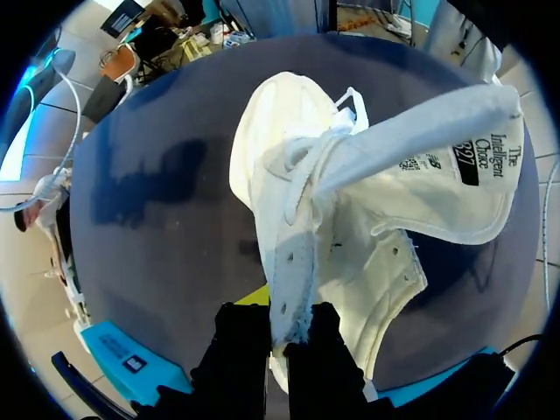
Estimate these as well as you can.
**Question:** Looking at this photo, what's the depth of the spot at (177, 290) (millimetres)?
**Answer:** 249

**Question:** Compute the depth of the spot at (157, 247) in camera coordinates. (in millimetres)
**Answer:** 255

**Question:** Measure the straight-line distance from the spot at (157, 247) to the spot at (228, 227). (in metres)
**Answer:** 0.146

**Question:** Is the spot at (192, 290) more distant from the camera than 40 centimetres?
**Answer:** No.

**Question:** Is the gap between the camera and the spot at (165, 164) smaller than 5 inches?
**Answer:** No.

